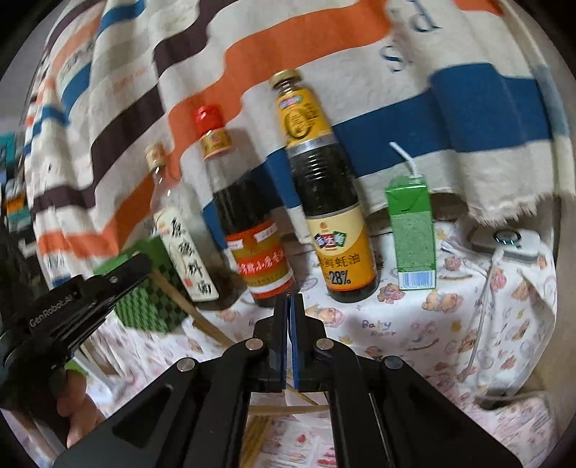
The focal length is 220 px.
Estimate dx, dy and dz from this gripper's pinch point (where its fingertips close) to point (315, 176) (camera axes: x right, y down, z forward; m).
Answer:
(0.023, -0.095, 0.056)

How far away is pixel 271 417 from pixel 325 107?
1.292 ft

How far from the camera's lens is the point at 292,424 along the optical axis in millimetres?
223

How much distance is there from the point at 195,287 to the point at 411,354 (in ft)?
0.970

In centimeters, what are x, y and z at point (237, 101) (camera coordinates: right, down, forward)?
(-6.1, -16.9, 22.0)

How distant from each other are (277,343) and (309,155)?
15.4 centimetres

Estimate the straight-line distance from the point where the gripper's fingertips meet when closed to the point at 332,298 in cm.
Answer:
12.1

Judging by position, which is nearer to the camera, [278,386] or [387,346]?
[278,386]

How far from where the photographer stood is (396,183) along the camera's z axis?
0.184 meters

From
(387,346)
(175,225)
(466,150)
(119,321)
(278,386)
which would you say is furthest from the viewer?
(119,321)

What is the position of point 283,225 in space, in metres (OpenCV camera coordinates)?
(-0.006, -0.024, 0.307)

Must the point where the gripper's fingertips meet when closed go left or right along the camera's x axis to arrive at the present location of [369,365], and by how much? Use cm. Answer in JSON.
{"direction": "right", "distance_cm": 2.9}

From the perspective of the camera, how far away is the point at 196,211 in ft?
0.899

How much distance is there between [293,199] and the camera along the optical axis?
0.237 metres

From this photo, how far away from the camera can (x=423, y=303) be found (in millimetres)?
182

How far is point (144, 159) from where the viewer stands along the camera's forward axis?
303mm

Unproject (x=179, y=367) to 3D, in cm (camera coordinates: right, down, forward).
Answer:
(-3.9, 4.4, 6.3)

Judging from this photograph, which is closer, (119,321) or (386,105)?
(386,105)

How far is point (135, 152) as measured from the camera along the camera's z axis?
0.942 feet

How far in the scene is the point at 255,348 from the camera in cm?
7.7

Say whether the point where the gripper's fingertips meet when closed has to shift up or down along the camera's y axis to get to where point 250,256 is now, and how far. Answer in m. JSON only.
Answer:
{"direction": "up", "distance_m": 0.022}

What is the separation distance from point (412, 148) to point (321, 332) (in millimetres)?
211

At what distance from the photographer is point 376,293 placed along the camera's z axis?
220 millimetres

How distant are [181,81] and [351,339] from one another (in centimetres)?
38.8

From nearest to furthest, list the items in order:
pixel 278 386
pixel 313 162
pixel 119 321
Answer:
1. pixel 278 386
2. pixel 313 162
3. pixel 119 321

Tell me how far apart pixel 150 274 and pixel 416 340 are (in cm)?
26.5
